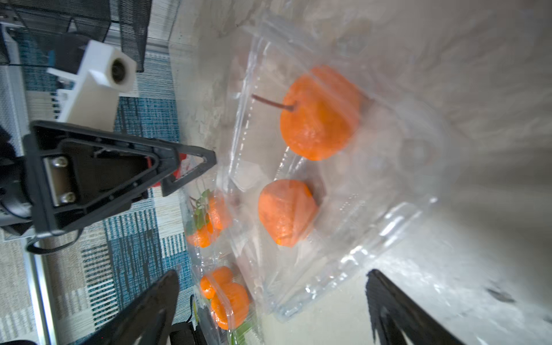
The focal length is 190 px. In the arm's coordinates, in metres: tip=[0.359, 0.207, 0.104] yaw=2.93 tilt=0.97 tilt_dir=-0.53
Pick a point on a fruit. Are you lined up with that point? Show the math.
Fruit: at (288, 209)
Going straight down, the gripper lands at: (370, 229)
Error right in the image: about -0.073 m
Error up in the image: about -0.004 m
Image right, in the arm's axes = (cos(yaw), sin(yaw)) = (cos(2.93), sin(2.93)) = (-0.978, 0.210)
Image up, in the arm's axes = (-sin(yaw), cos(yaw)) = (-0.210, -0.978)
Move = error right * image right + error up * image up = -0.073 * (-0.978, 0.210) + (-0.004) * (-0.210, -0.978) = (0.072, -0.011) m
Target = tip + move = (0.359, 0.207) + (0.072, -0.011) = (0.431, 0.196) m
Length of the move = sqrt(0.072^2 + (-0.011)^2) = 0.073 m
Lined up (within 0.02 m)? 0.073 >= 0.02, so no
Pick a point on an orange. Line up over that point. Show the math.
Orange: at (234, 291)
Going straight down, the gripper lands at: (370, 229)
Error right in the image: about -0.202 m
Error up in the image: about -0.185 m
Image right, in the arm's axes = (cos(yaw), sin(yaw)) = (cos(2.93), sin(2.93)) = (-0.978, 0.210)
Image up, in the arm's axes = (-sin(yaw), cos(yaw)) = (-0.210, -0.978)
Move = error right * image right + error up * image up = -0.202 * (-0.978, 0.210) + (-0.185) * (-0.210, -0.978) = (0.236, 0.139) m
Target = tip + move = (0.359, 0.207) + (0.236, 0.139) = (0.595, 0.346) m
Length of the move = sqrt(0.236^2 + 0.139^2) = 0.274 m
Lined up already (within 0.02 m)? 0.274 >= 0.02, so no
